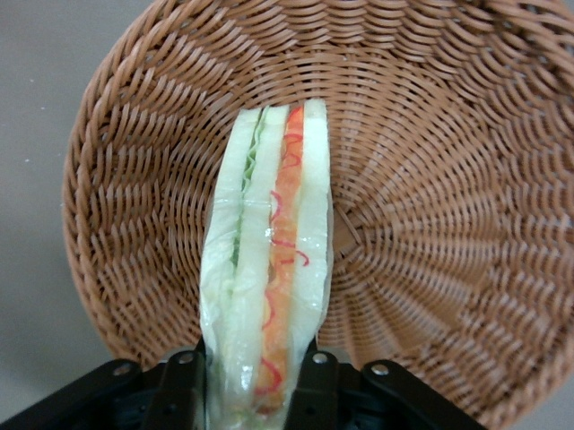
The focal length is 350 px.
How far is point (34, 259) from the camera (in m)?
0.26
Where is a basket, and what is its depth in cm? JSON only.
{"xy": [430, 179], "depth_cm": 20.5}
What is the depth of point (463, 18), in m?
0.16
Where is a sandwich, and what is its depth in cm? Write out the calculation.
Pixel: (270, 268)
Opposite edges: (202, 264), (331, 264)
Apparent size = 331 - 202 = 129 px
Actual size ≈ 5.1 cm
Depth = focal length · actual size / apparent size = 350 · 5.1 / 129 = 13.8 cm
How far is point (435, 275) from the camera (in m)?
0.22
